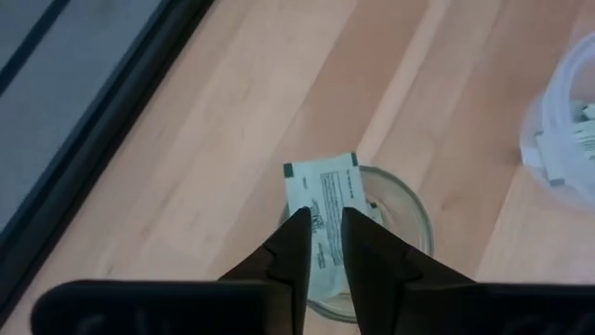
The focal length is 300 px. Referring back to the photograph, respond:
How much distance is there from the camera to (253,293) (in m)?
0.035

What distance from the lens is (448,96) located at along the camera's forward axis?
7.56 inches

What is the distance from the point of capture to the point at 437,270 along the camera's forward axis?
6.3cm

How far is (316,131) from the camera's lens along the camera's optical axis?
0.191m

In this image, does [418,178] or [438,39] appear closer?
[418,178]

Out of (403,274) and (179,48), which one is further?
(179,48)

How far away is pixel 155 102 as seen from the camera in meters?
0.202

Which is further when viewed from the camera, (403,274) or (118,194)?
(118,194)

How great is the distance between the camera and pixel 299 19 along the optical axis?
0.693 ft

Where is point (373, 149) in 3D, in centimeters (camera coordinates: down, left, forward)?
(-1.4, -4.5, 18.7)

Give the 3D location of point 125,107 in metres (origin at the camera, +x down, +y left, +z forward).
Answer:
(-0.042, 0.113, 0.193)

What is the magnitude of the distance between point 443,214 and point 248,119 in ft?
0.437

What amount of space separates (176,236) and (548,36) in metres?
0.274

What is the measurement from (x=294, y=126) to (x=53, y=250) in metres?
0.168

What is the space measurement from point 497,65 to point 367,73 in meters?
0.085

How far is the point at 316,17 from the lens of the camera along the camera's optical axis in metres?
0.211

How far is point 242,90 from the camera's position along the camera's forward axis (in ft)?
0.657
